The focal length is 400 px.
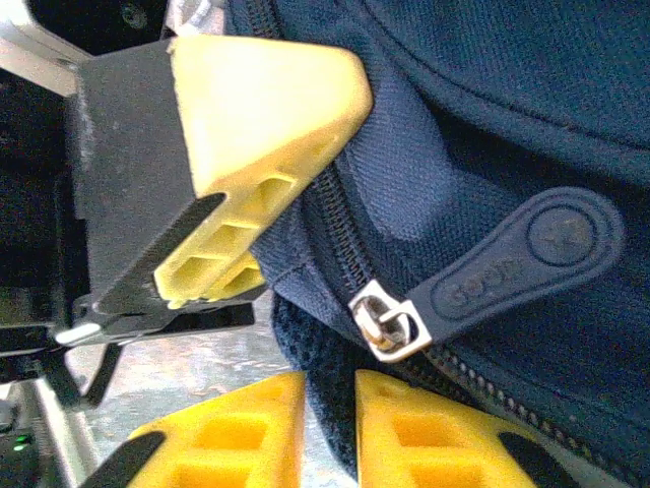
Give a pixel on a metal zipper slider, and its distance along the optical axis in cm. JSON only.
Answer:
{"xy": [386, 323], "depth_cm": 7.4}

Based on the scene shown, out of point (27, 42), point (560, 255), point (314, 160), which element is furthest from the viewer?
point (27, 42)

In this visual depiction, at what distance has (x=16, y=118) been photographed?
0.308ft

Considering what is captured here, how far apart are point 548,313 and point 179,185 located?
7.0cm

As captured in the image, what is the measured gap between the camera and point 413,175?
7.5 cm

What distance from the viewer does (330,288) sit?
8.3 cm

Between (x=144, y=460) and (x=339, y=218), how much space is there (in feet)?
0.17

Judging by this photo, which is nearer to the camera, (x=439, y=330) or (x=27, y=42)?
(x=439, y=330)

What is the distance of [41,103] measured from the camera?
0.330 ft

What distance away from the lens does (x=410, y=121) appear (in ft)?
0.25

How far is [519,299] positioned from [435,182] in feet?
0.08

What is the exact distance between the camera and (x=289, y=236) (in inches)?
3.47

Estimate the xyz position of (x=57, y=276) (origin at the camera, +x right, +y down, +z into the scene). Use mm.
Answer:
(-65, 8, 94)

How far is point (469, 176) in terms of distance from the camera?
7.2 cm

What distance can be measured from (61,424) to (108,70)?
33.5cm

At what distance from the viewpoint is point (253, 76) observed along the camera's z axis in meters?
0.08

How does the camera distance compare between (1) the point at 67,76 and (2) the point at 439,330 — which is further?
(1) the point at 67,76

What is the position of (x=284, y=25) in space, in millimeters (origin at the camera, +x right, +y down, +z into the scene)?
(-10, -49, 91)
